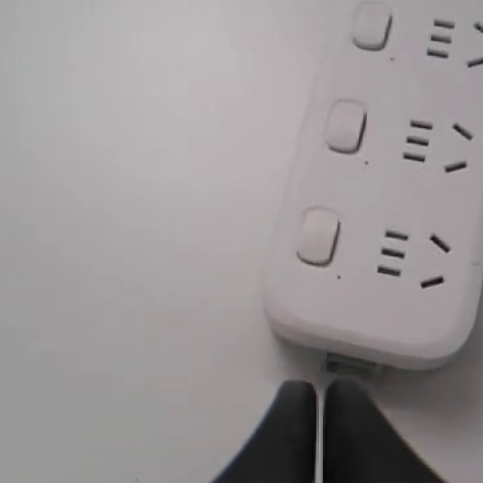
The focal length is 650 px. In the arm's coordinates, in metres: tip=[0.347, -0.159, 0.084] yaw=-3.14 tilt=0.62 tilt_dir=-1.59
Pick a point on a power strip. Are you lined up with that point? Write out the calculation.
Power strip: at (376, 264)
Spot straight below the gripper: (312, 453)
Error right in the image: about 0.019 m
Error up in the image: about 0.057 m
Image right, in the arm's axes = (cos(yaw), sin(yaw)) = (cos(-3.14), sin(-3.14)) = (-1.000, -0.002)
Image up, in the arm's axes = (-sin(yaw), cos(yaw)) = (0.002, -1.000)
Move = error right * image right + error up * image up = 0.019 * (-1.000, -0.002) + 0.057 * (0.002, -1.000) = (-0.019, -0.057) m
Goal = tip + move = (0.347, -0.159) + (-0.019, -0.057) = (0.328, -0.216) m
Distance to move = sqrt((-0.019)^2 + (-0.057)^2) = 0.060 m
Lined up (within 0.02 m)? 0.060 >= 0.02, so no
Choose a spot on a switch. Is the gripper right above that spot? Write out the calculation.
Switch: at (320, 224)
Spot straight below the gripper: (312, 453)
Error right in the image: about 0.001 m
Error up in the image: about 0.071 m
Image right, in the arm's axes = (cos(yaw), sin(yaw)) = (cos(-3.14), sin(-3.14)) = (-1.000, -0.002)
Image up, in the arm's axes = (-sin(yaw), cos(yaw)) = (0.002, -1.000)
Move = error right * image right + error up * image up = 0.001 * (-1.000, -0.002) + 0.071 * (0.002, -1.000) = (-0.001, -0.071) m
Goal = tip + move = (0.347, -0.159) + (-0.001, -0.071) = (0.346, -0.230) m
Distance to move = sqrt((-0.001)^2 + (-0.071)^2) = 0.071 m
Lined up (within 0.02 m)? 0.071 >= 0.02, so no
